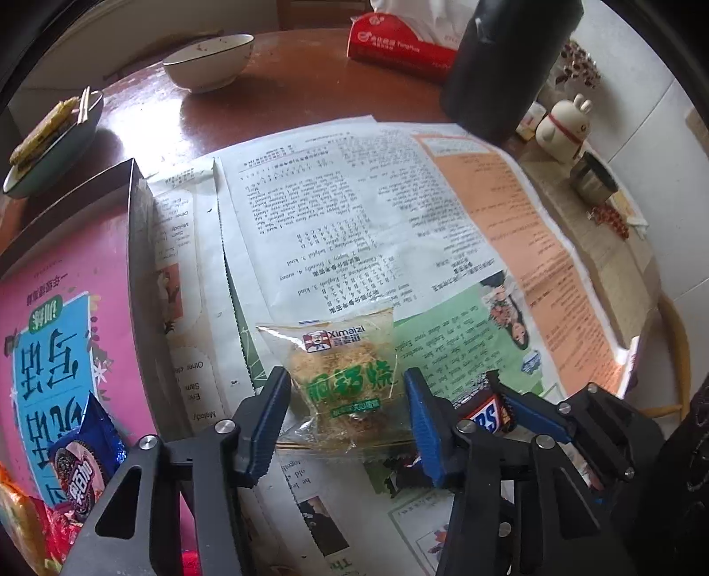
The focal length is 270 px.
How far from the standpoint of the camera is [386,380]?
0.11 metres

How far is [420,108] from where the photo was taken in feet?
0.80

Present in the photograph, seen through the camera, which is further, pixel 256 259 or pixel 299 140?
pixel 299 140

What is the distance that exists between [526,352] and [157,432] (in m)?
0.20

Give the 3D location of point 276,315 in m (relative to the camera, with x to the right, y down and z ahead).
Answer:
(-0.038, 0.006, 0.137)

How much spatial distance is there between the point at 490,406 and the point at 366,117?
10.06 inches

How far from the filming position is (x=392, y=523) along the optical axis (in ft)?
0.35

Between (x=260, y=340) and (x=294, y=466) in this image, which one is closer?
(x=294, y=466)

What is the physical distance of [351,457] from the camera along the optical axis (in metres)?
0.12

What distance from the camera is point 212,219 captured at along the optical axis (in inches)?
5.99

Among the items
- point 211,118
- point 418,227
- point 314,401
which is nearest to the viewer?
point 314,401

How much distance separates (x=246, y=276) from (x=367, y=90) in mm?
263

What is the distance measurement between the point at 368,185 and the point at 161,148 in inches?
7.65

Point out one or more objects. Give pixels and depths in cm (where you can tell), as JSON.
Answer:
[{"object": "Oreo packet", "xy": [84, 461]}, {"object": "metal cup", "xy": [592, 177]}, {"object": "white bowl", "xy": [208, 61]}, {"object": "newspaper", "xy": [354, 221], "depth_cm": 16.4}, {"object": "red tissue pack", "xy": [399, 44]}, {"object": "tall black bottle", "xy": [500, 66]}]

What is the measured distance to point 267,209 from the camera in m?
0.16

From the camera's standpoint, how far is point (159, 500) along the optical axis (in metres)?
0.04

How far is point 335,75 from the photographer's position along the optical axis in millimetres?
254

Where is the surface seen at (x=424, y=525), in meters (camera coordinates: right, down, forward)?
(0.040, 0.118, 0.106)
